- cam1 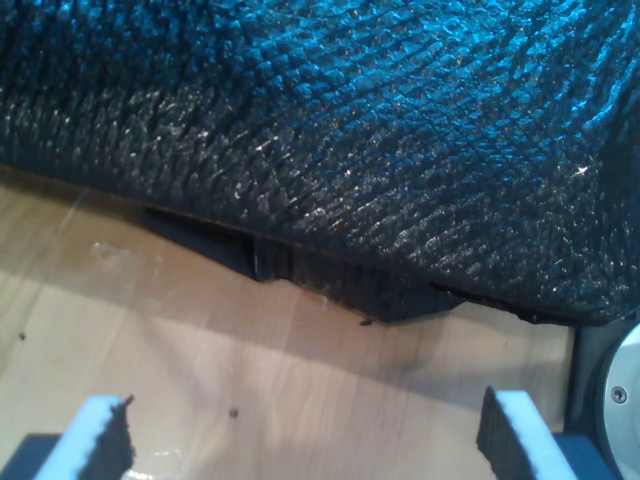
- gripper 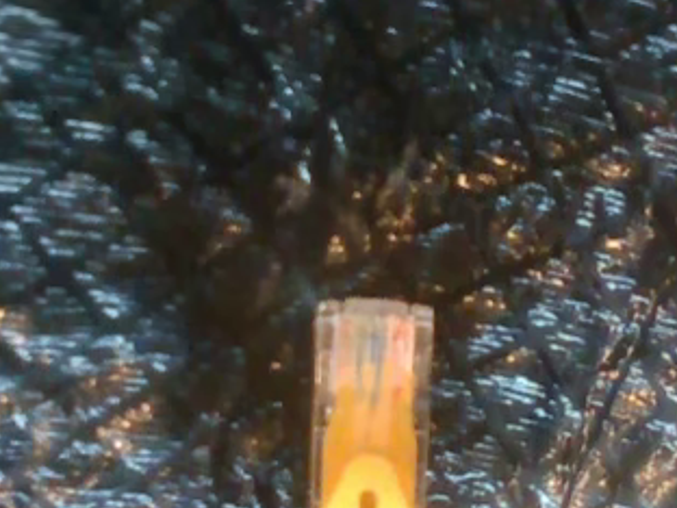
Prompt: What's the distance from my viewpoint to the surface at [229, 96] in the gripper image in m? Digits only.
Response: 0.118

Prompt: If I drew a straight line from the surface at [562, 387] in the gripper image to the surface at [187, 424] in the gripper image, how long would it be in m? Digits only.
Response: 0.040

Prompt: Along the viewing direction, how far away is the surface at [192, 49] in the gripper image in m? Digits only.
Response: 0.116

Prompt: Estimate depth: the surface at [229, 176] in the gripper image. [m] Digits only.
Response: 0.122

